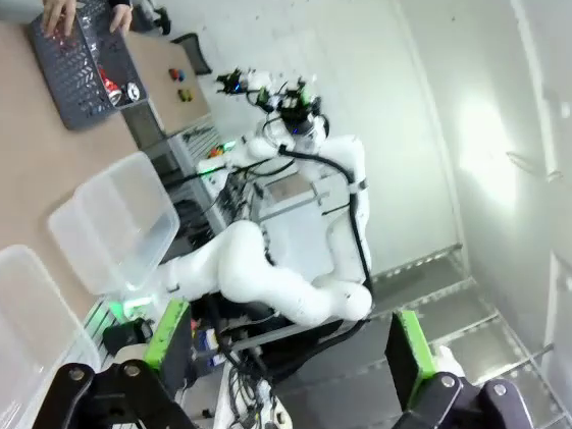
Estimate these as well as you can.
Range to the dark basket at pixel (79, 68) (meters)?
The dark basket at pixel (79, 68) lies at roughly 0.6 metres from the camera.
What's the depth of pixel (40, 333) in this frame (meters)?
The depth at pixel (40, 333) is 0.4 metres.
Has pixel (429, 93) got more than 1 metre of space between it and the camera?
yes
From this vantage point, how far off is pixel (407, 41) (meters)?
Pixel (407, 41) sits 2.9 metres from the camera.
Next, the distance between the dark basket at pixel (79, 68) and pixel (407, 41). Answer in meters.
The direct distance between the dark basket at pixel (79, 68) and pixel (407, 41) works out to 3.0 metres.
Give me the direct distance from pixel (40, 333) to pixel (429, 93). Answer in meters.
Measured in 3D, the distance from pixel (40, 333) to pixel (429, 93) is 3.4 metres.
I'd like to know how much farther pixel (453, 233) is than pixel (469, 177) from where the camera is. Answer in meters.
Subtracting the depth of pixel (469, 177) from that of pixel (453, 233) gives 0.7 metres.
Depth reading at pixel (118, 114) (meters)?
Seen from the camera, pixel (118, 114) lies at a depth of 0.9 metres.
